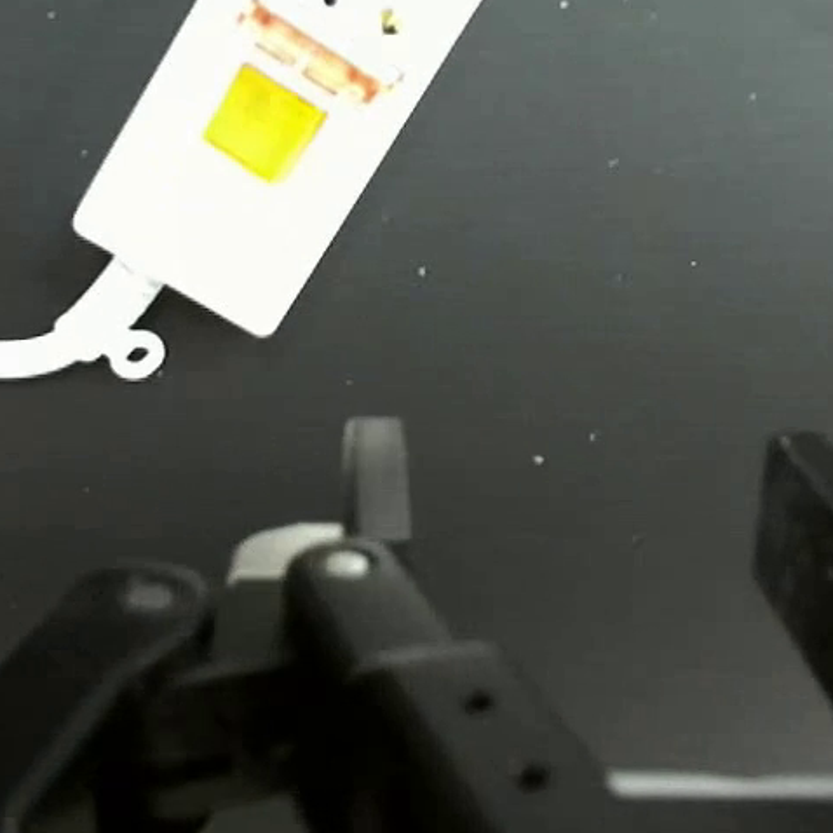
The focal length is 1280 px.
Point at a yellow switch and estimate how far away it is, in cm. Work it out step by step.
Location: (264, 124)
Opposite edges: (223, 100), (302, 151)
Size in pixels = √((302 - 223)² + (151 - 100)²) = 94 px
Actual size ≈ 2.0 cm
Depth = focal length · actual size / size in pixels = 1280 · 2.0 / 94 = 27.2 cm
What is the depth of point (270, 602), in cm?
13.0
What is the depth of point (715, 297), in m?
0.328
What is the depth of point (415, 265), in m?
0.318
